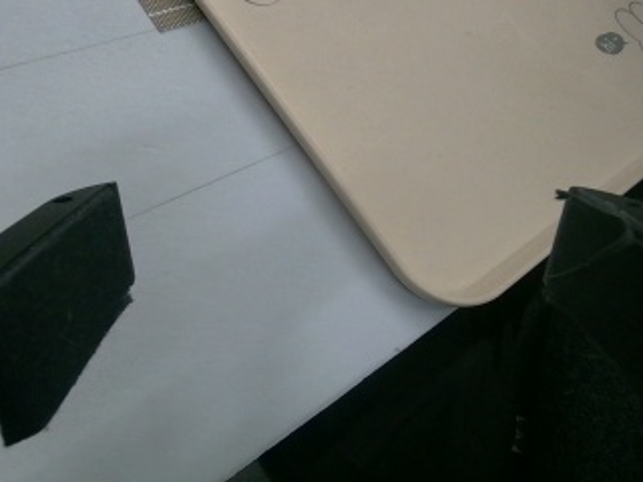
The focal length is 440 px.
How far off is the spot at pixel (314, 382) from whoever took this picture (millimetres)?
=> 170 mm
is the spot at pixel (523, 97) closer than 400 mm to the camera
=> yes
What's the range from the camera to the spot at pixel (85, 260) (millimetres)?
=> 74 mm
